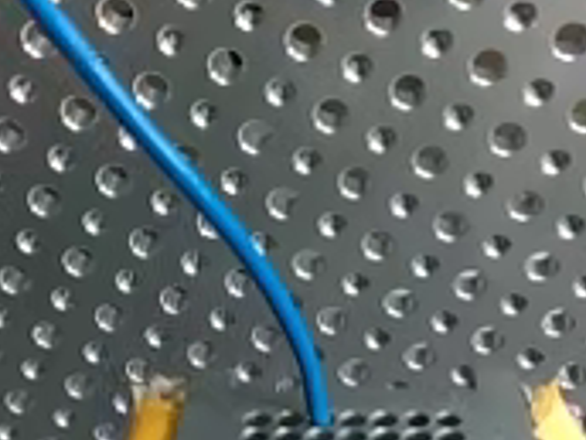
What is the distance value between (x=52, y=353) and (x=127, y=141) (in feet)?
0.24

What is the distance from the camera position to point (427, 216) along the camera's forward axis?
0.890ft

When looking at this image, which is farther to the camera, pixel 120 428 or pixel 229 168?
pixel 120 428

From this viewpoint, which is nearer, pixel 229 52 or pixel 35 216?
pixel 229 52

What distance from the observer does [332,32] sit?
0.812 feet

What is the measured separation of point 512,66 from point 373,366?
9.8 centimetres

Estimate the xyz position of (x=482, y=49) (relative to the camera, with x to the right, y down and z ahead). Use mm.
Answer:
(45, -41, 247)

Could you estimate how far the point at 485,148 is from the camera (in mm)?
260

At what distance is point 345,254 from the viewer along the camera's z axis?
279 mm

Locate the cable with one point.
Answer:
(117, 104)

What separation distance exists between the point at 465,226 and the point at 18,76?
120mm

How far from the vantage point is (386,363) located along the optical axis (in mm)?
297

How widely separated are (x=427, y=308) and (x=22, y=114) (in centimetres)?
12.0

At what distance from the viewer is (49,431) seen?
0.32 metres

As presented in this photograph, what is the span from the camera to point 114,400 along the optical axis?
311 mm

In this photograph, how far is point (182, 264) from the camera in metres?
0.28

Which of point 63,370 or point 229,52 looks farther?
point 63,370

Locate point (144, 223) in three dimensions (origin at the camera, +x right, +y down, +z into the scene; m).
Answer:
(-0.040, 0.001, 0.278)
